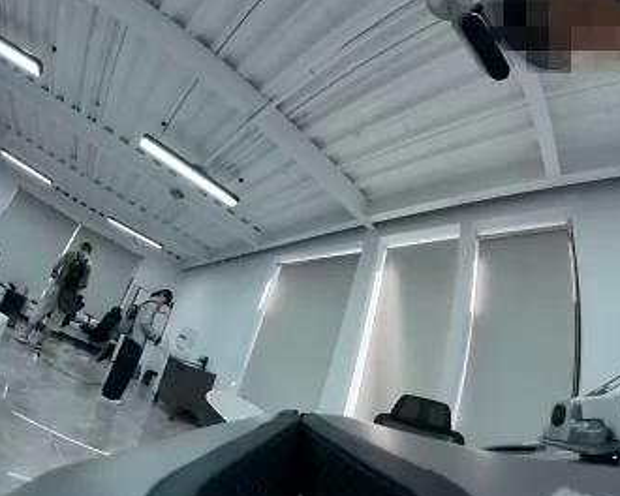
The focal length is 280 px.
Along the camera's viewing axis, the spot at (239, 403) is 8.5 feet out.
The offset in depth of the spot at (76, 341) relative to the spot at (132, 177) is 3.6 feet.
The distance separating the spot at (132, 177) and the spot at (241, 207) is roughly 6.0 feet.
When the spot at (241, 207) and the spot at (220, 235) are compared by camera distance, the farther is the spot at (220, 235).
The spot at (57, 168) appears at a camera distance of 12.5 feet.
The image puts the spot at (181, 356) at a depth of 14.0 feet.
